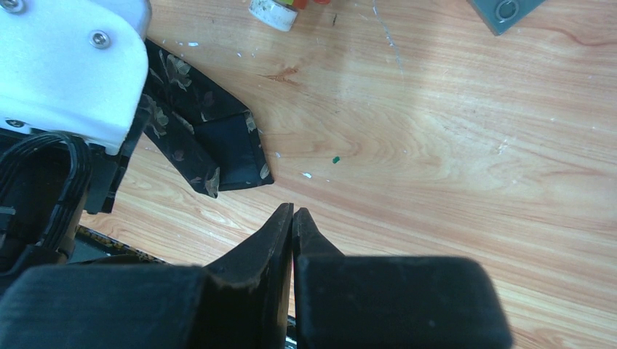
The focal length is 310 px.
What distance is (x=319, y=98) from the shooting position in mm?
206

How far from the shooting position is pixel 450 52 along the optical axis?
6.78 inches

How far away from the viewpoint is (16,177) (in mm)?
128

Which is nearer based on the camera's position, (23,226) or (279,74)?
(23,226)

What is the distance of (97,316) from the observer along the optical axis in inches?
1.20

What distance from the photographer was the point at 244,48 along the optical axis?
0.212 metres

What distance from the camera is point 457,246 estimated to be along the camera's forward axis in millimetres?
206

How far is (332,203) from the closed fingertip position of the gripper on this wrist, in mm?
83

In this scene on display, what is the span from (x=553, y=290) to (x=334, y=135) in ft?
0.556

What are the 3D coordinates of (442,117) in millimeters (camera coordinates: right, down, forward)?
(81, -33, 184)

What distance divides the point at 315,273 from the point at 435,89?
0.576 feet

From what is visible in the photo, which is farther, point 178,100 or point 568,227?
point 178,100

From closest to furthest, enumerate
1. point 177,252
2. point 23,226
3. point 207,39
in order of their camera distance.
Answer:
point 23,226
point 207,39
point 177,252

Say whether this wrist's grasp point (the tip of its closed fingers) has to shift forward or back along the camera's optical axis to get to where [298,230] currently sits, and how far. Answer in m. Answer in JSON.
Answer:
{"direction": "back", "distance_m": 0.040}

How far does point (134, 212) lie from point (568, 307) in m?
0.355

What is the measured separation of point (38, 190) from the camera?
0.133 m

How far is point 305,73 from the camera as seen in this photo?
204 millimetres

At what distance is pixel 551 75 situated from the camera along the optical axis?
0.160 meters

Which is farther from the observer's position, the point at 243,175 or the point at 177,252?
the point at 177,252

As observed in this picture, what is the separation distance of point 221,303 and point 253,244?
51 mm

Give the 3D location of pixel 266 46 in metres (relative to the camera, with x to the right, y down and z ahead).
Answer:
(-0.026, -0.084, 0.207)

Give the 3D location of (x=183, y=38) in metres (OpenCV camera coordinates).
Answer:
(-0.089, -0.098, 0.226)

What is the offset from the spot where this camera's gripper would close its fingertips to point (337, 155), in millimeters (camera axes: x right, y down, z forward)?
(28, -29, 65)

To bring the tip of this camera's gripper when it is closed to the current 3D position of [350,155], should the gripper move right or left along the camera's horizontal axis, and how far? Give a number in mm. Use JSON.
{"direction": "right", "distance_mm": 36}

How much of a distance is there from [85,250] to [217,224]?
0.202m

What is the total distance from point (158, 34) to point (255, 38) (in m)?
0.082

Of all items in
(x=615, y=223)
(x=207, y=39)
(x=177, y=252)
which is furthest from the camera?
(x=177, y=252)
